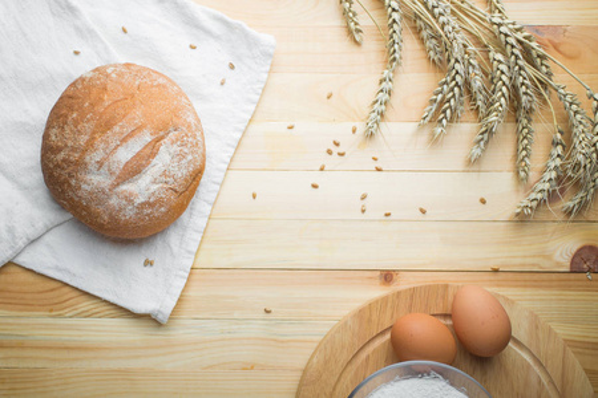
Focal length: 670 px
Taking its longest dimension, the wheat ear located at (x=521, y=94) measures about 5.4 inches.
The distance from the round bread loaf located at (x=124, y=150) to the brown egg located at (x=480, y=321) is 11.9 inches.
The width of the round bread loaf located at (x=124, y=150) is 5.4 inches.
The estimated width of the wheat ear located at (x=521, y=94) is 0.5 inches.
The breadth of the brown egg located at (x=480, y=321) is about 1.6 inches.
